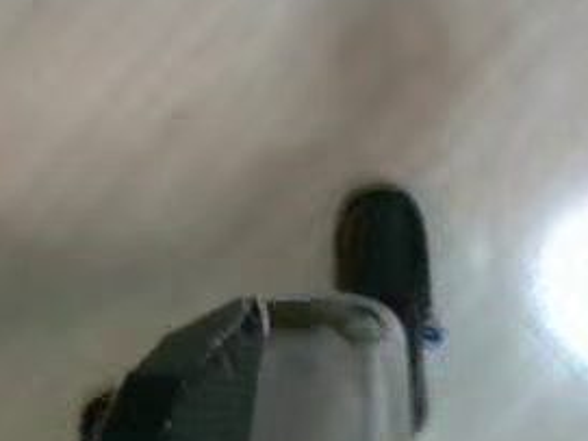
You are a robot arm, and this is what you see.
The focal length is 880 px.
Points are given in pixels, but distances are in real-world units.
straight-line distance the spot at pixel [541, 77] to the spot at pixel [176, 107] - 10.5 in.
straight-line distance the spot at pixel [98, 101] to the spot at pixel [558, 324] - 14.8 in.
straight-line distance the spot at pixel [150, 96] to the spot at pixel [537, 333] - 13.0 in.
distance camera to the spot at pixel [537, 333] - 24.5 in.
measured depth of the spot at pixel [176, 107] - 26.2 in.
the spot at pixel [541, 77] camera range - 23.9 in.
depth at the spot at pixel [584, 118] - 23.7 in.
